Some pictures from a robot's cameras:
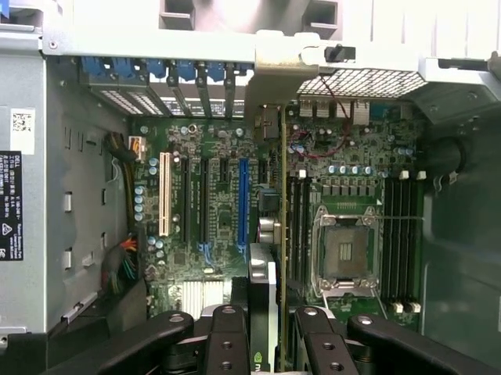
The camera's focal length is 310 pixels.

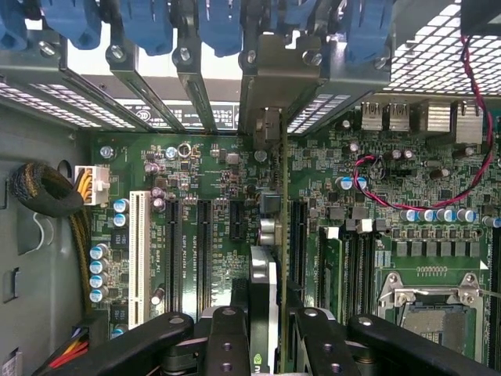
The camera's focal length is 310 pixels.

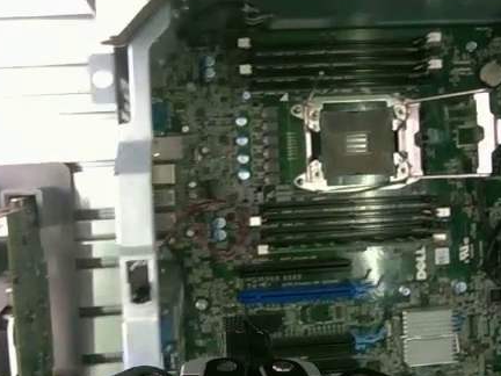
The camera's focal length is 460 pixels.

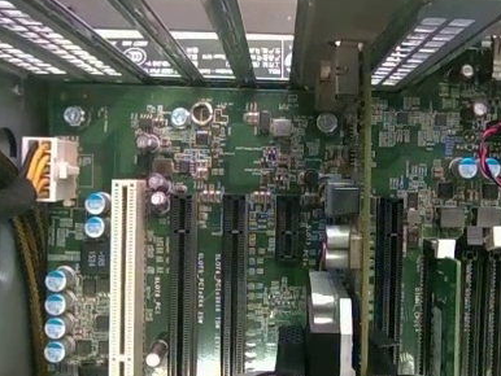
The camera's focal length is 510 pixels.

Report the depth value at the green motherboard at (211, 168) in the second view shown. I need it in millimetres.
203 millimetres.
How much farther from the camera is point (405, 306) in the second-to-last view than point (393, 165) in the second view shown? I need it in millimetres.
167 millimetres.
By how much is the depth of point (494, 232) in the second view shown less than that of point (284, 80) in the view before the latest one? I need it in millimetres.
144 millimetres.
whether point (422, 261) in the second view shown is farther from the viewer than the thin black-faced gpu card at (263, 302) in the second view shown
Yes.
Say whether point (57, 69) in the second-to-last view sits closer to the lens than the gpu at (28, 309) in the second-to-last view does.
No.
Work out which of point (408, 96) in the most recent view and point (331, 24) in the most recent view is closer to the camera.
Point (331, 24) in the most recent view.
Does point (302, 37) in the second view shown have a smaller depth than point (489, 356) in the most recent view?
Yes.
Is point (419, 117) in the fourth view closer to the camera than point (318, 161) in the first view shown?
Yes.
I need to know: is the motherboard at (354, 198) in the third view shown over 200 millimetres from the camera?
Yes.
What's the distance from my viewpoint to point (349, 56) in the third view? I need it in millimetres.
362 millimetres.
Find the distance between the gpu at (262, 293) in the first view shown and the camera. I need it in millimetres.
125 millimetres.
